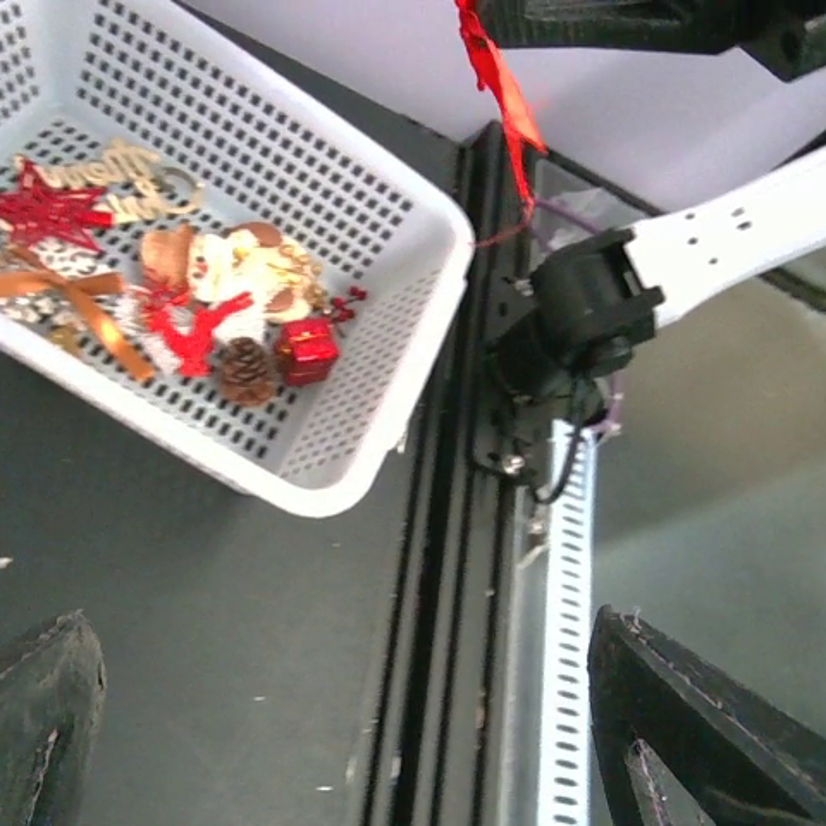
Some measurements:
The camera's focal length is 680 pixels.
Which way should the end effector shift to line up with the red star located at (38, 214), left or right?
Left.
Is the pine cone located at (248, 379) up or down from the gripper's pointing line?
Down.
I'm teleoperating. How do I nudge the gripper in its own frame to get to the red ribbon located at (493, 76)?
Right: 4.1 cm, then up: 7.6 cm, then forward: 15.3 cm.
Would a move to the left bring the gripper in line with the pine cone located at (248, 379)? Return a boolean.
True
